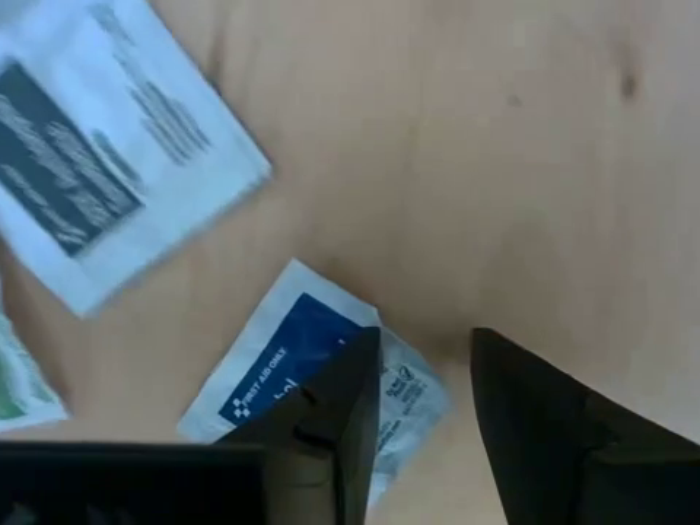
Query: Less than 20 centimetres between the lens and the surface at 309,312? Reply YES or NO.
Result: YES
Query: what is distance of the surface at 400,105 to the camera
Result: about 9.4 centimetres
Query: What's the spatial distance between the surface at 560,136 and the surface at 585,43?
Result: about 1.8 centimetres
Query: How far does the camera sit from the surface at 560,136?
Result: about 9.5 centimetres
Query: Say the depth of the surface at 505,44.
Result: about 9.2 centimetres
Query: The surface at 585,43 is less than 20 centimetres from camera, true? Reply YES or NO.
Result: YES
